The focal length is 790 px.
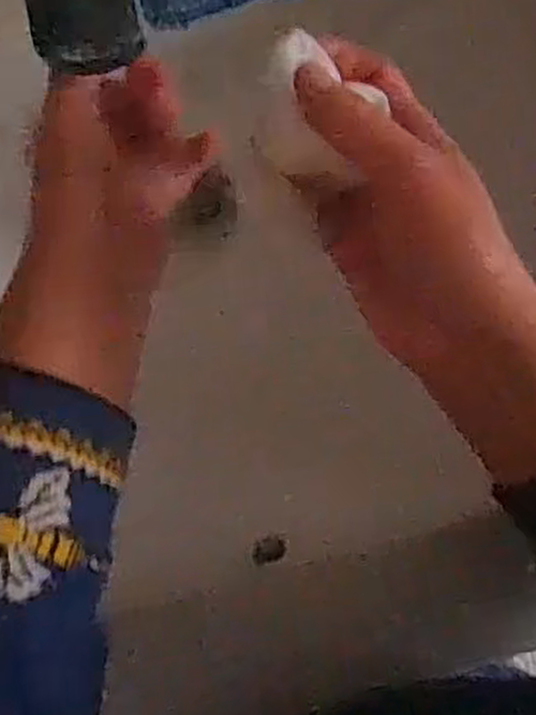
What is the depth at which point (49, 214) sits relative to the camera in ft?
1.068

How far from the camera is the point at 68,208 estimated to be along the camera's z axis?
0.327 metres

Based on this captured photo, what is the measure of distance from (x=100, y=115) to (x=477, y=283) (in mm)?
175

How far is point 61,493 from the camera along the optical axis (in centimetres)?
30.3

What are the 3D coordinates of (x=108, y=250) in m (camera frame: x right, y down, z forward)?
(-0.067, -0.047, 0.335)

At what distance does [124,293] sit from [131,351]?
0.081 ft

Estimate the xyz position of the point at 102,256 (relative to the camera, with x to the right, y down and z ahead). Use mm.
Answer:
(-69, -44, 333)

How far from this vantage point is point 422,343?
30.3cm

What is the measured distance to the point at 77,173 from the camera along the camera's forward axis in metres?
0.327

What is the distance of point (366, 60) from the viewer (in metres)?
0.311

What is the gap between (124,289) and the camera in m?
0.340

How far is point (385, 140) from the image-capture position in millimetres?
275

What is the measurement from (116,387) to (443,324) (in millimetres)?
135

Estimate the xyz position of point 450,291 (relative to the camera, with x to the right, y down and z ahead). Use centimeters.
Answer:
(6.7, -2.5, 28.8)

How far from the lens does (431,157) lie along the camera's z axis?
27.5 cm
